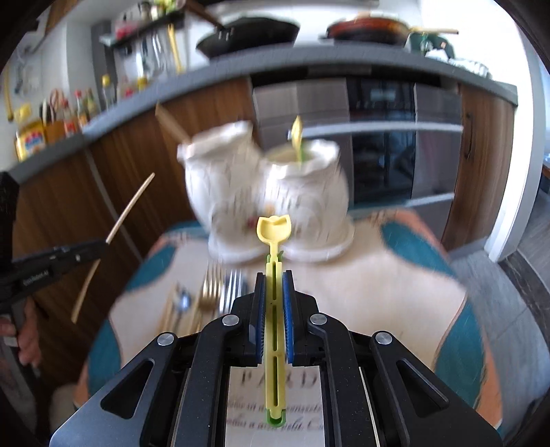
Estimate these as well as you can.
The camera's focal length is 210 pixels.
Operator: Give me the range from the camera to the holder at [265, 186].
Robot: 198 mm.
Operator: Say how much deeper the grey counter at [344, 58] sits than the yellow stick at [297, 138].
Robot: 87 mm.
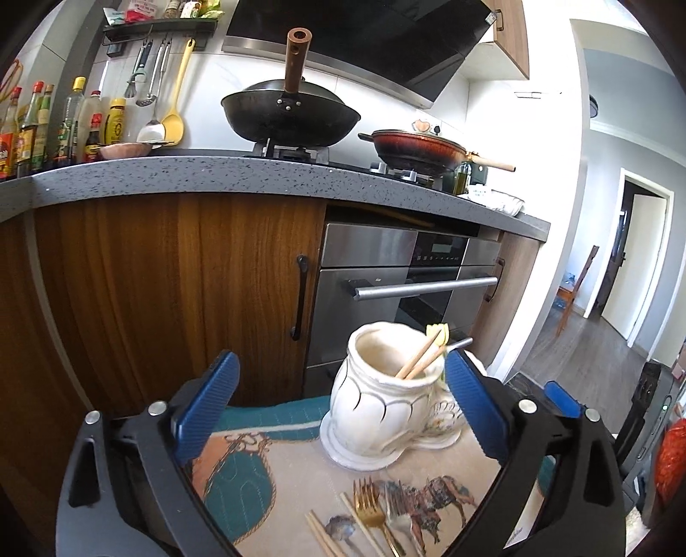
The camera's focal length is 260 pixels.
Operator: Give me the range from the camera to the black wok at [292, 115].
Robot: 460 mm.
